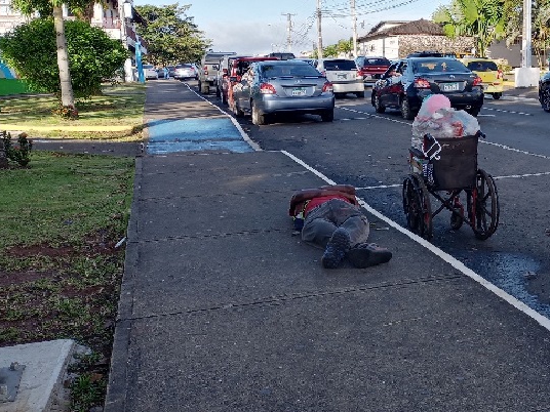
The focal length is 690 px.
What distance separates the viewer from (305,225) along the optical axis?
20.0ft

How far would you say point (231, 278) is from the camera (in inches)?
212

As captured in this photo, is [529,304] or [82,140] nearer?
[529,304]

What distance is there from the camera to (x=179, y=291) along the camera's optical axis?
16.9ft

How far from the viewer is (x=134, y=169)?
36.2ft

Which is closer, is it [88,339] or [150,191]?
[88,339]

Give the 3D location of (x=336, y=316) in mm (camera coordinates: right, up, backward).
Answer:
(398, -719, -4509)

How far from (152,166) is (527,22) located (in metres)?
25.5

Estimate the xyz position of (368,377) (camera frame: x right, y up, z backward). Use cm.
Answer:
(50, -91, -365)

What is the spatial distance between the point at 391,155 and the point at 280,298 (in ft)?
24.3

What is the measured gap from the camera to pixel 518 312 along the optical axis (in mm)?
4435

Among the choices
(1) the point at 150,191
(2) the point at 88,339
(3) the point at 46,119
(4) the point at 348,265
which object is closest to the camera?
(2) the point at 88,339

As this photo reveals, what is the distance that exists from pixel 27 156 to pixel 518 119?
12.3 metres

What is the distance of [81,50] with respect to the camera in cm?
2236

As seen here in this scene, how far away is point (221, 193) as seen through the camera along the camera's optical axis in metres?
8.84

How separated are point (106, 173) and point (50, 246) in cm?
421

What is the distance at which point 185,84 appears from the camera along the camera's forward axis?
51419mm

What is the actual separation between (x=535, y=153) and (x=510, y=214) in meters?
4.84

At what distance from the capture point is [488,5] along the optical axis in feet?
159

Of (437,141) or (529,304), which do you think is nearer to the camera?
(529,304)

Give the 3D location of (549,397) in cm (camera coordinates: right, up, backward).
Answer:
(135, -94, -338)

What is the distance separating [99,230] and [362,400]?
4345 mm

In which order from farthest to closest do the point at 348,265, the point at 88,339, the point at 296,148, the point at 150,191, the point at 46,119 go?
the point at 46,119, the point at 296,148, the point at 150,191, the point at 348,265, the point at 88,339
